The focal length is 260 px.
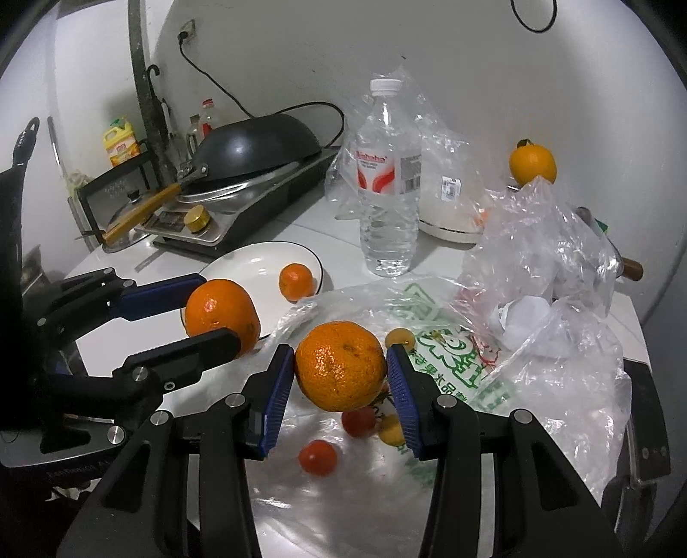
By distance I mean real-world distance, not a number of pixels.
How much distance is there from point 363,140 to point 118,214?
0.775 metres

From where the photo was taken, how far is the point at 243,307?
4.78 inches

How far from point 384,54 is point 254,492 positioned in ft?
2.360

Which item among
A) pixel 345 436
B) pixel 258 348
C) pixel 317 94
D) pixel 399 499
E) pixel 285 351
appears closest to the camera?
pixel 285 351

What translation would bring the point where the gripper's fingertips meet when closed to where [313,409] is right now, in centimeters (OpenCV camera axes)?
(-2.3, 7.2, 7.3)

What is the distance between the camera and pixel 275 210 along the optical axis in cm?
46.4

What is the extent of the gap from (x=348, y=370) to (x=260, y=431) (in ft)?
0.154

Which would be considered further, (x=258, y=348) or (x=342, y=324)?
(x=258, y=348)

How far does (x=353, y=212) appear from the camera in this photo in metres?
0.439

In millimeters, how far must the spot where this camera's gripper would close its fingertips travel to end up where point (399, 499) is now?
126

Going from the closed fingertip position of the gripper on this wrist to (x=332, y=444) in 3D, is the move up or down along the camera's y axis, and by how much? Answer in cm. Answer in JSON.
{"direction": "down", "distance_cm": 9.1}

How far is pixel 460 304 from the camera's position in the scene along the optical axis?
0.702 ft

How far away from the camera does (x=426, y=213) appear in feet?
1.127

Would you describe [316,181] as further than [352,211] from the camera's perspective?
Yes

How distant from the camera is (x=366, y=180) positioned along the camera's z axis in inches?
10.21

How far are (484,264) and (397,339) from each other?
110 millimetres

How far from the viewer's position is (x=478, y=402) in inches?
7.30

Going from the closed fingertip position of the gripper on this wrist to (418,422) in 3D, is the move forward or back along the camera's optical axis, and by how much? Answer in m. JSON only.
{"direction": "back", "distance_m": 0.059}

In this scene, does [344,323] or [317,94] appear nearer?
[344,323]

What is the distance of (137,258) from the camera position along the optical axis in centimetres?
46.4

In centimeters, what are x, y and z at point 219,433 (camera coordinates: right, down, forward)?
(-3.5, 4.4, 6.1)

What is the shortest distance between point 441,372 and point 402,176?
188 mm

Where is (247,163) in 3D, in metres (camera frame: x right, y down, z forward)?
(-0.171, -0.215, 0.431)

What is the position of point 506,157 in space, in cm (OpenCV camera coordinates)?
(35.2, -26.1, 43.7)

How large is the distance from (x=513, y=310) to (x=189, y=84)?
112.3 cm

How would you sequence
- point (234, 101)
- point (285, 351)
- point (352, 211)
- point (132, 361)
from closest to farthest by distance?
point (132, 361)
point (285, 351)
point (352, 211)
point (234, 101)

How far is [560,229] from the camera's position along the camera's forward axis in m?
0.158
